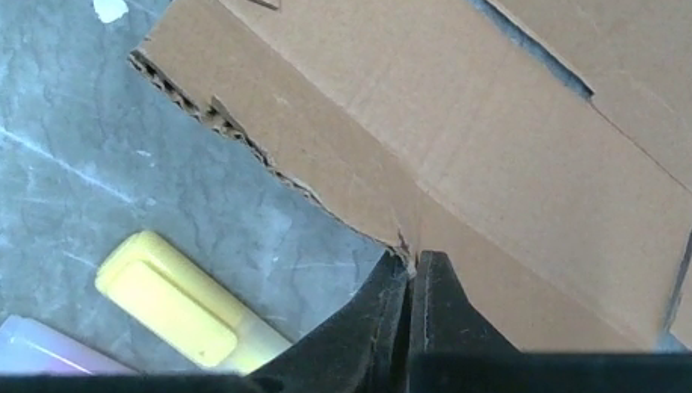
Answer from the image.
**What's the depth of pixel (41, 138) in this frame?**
I'd estimate 8.2 inches.

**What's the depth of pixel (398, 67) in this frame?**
I'd estimate 7.4 inches.

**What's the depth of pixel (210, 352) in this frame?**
I'd estimate 8.3 inches.

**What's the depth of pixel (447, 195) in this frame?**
I'd estimate 7.4 inches.

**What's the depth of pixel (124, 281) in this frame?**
I'd estimate 8.0 inches.

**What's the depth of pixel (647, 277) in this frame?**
I'd estimate 8.4 inches.

